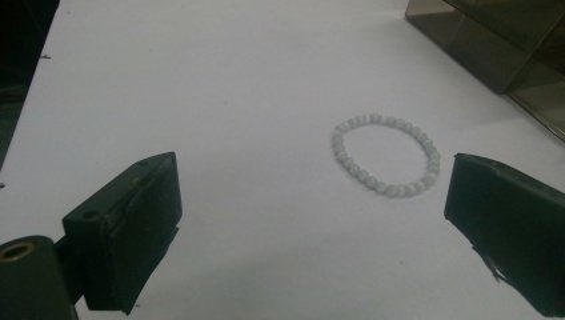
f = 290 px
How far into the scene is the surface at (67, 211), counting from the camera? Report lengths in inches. It's about 5.6 inches away.
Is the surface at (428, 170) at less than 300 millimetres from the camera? yes
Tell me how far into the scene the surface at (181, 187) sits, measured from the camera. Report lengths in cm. I'd say 15.5 centimetres.
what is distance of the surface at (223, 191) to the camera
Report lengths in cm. 15.4 centimetres, roughly.
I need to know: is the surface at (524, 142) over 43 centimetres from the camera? no
